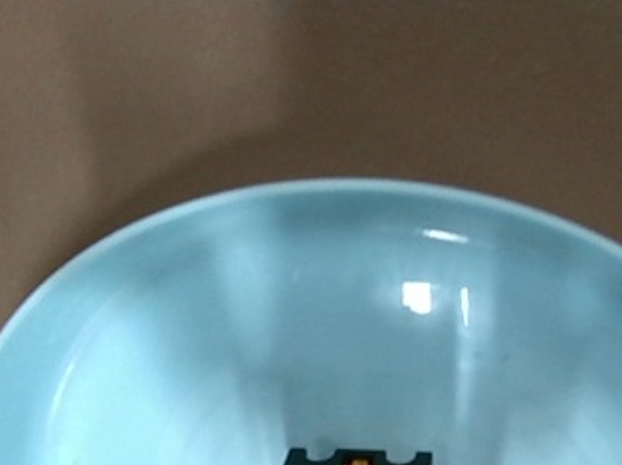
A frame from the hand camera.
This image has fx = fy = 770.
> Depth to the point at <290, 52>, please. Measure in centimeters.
The point at <290, 52> sits about 14.1cm away.
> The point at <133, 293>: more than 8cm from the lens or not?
yes
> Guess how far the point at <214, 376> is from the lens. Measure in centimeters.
16.2cm or so.
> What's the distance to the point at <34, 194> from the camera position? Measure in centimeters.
The point at <34, 194> sits about 16.3cm away.
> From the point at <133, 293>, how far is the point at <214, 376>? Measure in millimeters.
Estimated: 24mm.
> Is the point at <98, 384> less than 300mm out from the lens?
yes
